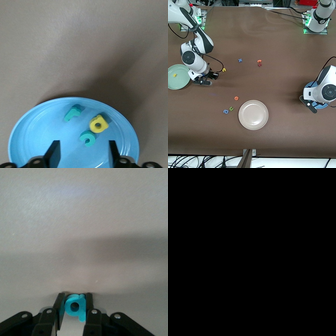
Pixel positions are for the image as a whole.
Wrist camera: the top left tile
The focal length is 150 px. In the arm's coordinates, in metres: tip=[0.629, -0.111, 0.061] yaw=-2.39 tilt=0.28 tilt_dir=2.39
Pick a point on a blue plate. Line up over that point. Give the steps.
Blue plate: pixel (32, 136)
Going straight down, the gripper lands at: (85, 117)
Error right in the picture: about -0.085 m
Error up in the picture: about -0.028 m
Picture right, in the arm's axes = (cos(yaw), sin(yaw)) = (cos(-2.39), sin(-2.39)) = (-0.731, -0.683)
Picture up, in the arm's axes = (-sin(yaw), cos(yaw)) = (0.683, -0.731)
Move = error right * picture right + error up * picture up = -0.085 * (-0.731, -0.683) + (-0.028) * (0.683, -0.731) = (0.043, 0.079) m
Goal = tip + move = (0.629, -0.111) + (0.043, 0.079) = (0.672, -0.032) m
Length of the move = sqrt(0.043^2 + 0.079^2) = 0.090 m
Lined up before the move (within 0.02 m)? 0.090 >= 0.02, so no
